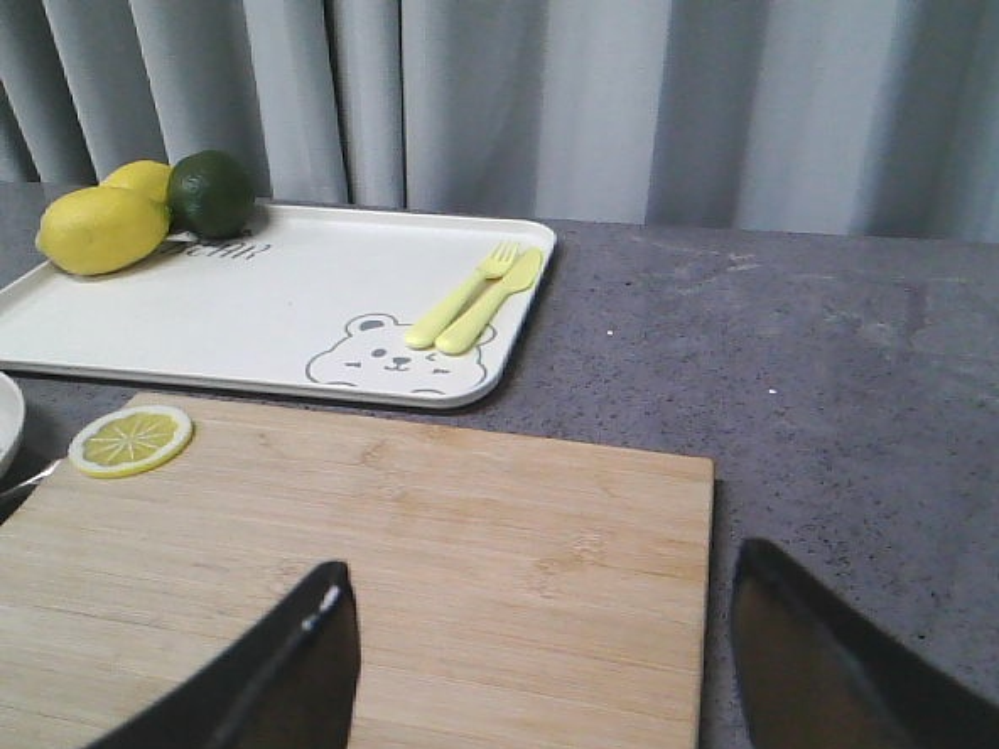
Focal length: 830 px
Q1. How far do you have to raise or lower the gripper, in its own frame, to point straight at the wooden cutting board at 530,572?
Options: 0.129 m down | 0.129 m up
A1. 0.129 m down

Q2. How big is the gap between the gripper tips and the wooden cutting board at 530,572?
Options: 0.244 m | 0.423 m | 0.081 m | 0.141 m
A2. 0.244 m

